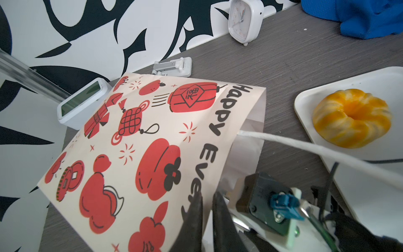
Operator: Along the gripper's pointing direction, would the paper bag at (152, 135) lie beyond a 50 mm advance?
A. No
B. Yes
Robot: B.
Operator: Measure the sideways offset of the paper bag at (152, 135) from the jaws.
A. right: 57 mm
B. left: 57 mm
Robot: B.
